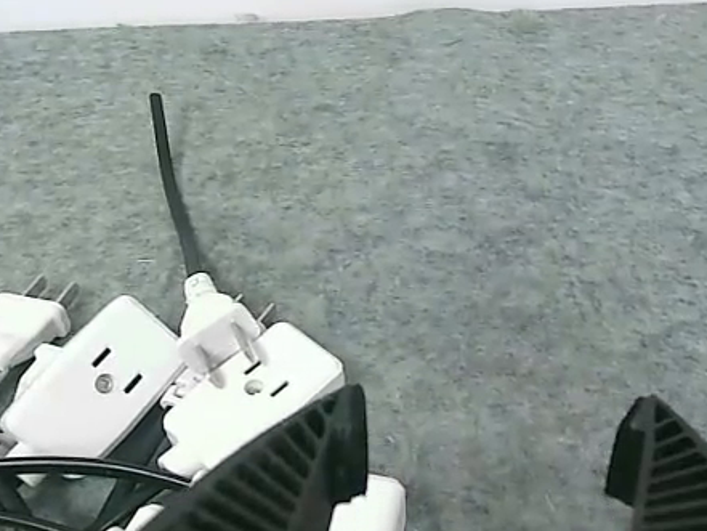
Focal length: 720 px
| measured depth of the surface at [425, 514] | 0.21 meters |
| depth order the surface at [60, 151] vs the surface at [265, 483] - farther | the surface at [60, 151] |
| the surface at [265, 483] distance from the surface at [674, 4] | 0.41 meters |
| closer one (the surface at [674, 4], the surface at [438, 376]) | the surface at [438, 376] |
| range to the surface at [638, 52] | 0.38 meters |
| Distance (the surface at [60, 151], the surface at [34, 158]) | 0.01 meters |
